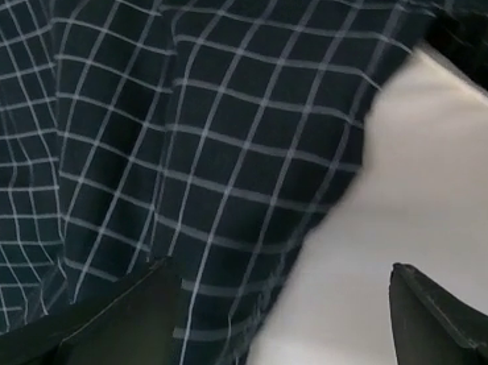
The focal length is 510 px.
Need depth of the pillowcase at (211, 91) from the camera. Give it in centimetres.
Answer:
17.5 cm
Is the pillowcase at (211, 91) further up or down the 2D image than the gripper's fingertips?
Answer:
up
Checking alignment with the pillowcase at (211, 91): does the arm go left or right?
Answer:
left
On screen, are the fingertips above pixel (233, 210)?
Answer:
no
